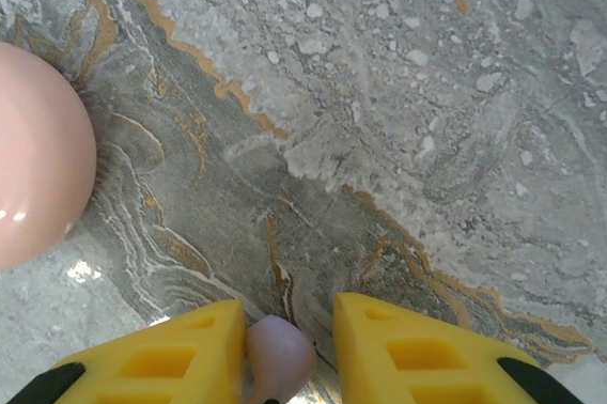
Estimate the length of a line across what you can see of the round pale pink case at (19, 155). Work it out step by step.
True size ≈ 4.5 cm
Opposite edges: (19, 48), (19, 263)
Apparent size = 263 − 48 = 215 px
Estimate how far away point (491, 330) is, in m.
0.09
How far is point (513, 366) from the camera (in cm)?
6.1
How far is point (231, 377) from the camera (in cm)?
7.6
